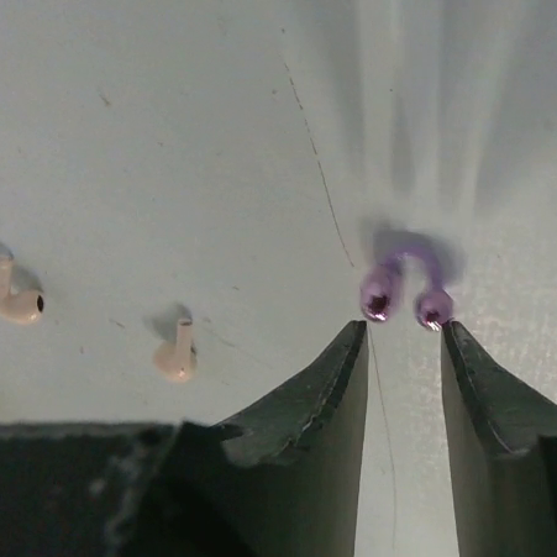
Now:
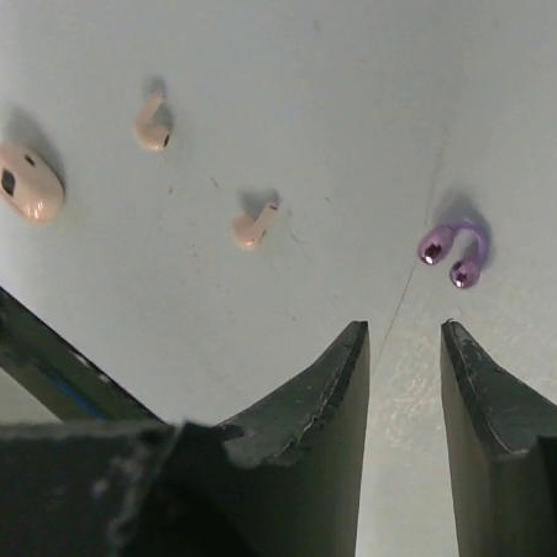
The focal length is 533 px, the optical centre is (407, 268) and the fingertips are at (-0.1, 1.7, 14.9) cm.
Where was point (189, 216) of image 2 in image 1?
[114, 368]
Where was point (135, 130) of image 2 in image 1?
out of view
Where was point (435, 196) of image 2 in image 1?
[350, 234]
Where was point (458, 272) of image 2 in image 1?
[425, 310]
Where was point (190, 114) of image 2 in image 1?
[50, 265]
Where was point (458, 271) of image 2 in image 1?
[424, 308]
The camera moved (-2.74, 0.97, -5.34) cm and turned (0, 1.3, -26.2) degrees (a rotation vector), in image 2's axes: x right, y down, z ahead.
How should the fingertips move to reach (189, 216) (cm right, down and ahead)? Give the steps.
In image 1: (114, 368)
Lens distortion: small
Without the rotation = (114, 368) rotated by (0, -1.3, 26.2) degrees = (84, 225)
Shift in x = 84 − 189 = -105 px
Pixels from centre = 84 − 407 = -323 px
Depth = (focal length × move right − pixels from centre × move ahead) / shift = (533 × (-2.74) − (-323) × (-5.34)) / (-105) = (-1460.42 − 1724.82) / (-105) = -3185.24 / (-105) = 30.3 cm
Right of the camera = (x − centre x) × depth / focal length = (189 − 407) × 30.3 / 533 = -12.4 cm
Down from the camera = (y − centre y) × depth / focal length = (216 − 268) × 30.3 / 533 = -3.0 cm
Offset = (right, down, depth) − fingertips = (-12.4, -3.0, 30.3) − (-0.1, 1.7, 14.9) = (-12.3, -4.7, 15.4) cm
Between the fingers? no
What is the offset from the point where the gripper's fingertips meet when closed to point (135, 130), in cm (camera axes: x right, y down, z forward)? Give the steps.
In image 1: out of view, so can't triangulate
Depth by eye ≈ 27.5 cm
Right of the camera ≈ -14.2 cm
Down from the camera ≈ -7.2 cm
Offset = (right, down, depth) − fingertips = (-14.2, -7.2, 27.5) − (-0.1, 1.7, 14.9) = (-14.1, -8.9, 12.6) cm
Between the fingers? no
